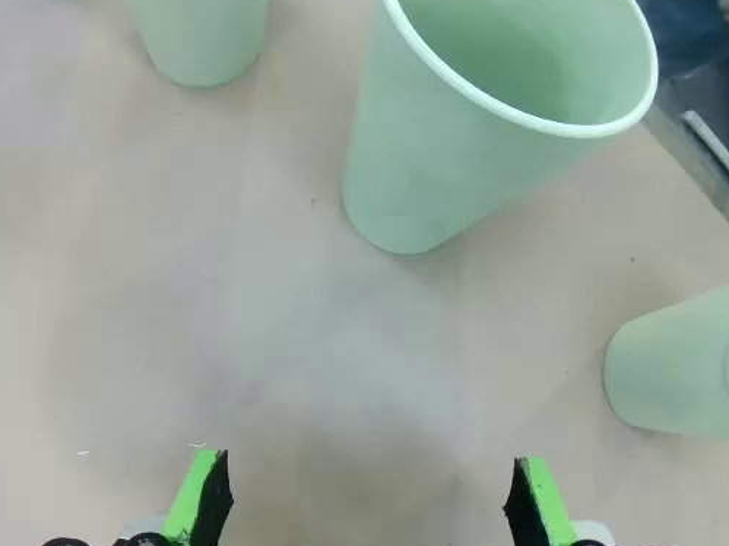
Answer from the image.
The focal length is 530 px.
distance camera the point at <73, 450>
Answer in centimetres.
Roughly 22.0 centimetres from the viewpoint.

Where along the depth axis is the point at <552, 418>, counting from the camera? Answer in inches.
Maybe 10.5 inches.

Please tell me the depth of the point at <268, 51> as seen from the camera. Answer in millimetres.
Close to 283 millimetres.

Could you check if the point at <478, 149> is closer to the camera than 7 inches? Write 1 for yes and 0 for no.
1

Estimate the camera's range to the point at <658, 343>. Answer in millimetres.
Maybe 228 millimetres.

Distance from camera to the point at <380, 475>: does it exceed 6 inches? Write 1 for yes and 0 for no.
1

